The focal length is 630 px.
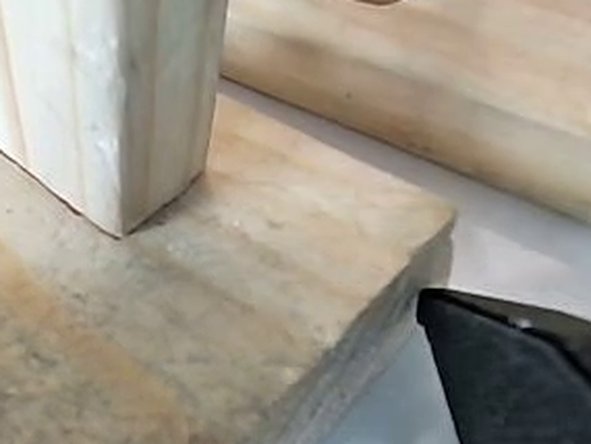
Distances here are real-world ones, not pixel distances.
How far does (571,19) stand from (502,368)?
0.09 meters

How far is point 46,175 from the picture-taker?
0.10 m

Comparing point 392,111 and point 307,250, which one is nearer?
point 307,250

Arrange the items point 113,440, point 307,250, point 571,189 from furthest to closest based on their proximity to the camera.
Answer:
point 571,189 → point 307,250 → point 113,440

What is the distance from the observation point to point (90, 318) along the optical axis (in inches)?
3.35

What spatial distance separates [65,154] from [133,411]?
0.04 meters

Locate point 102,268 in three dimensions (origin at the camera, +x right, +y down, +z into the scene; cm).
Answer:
(-2.9, 0.7, 9.1)

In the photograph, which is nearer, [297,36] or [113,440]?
[113,440]

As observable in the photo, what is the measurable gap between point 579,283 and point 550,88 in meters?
0.04

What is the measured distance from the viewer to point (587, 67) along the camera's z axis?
129mm

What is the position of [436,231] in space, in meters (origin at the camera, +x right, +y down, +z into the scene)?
(0.020, 0.002, 0.099)

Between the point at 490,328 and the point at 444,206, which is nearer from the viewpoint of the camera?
the point at 490,328

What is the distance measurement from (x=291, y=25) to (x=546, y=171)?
2.43 inches

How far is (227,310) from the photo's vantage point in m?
0.09

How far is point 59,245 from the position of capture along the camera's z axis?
0.309ft

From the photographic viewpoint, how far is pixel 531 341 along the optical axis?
0.07 m

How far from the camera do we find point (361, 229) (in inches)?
3.87

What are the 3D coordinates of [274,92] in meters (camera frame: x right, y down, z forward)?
(-0.006, -0.032, 0.161)

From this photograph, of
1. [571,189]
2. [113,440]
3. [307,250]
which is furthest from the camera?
[571,189]

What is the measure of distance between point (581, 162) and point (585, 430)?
6.9cm

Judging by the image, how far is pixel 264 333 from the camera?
85mm

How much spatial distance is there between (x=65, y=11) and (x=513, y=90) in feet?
0.28

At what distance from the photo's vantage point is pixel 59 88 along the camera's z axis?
85 mm
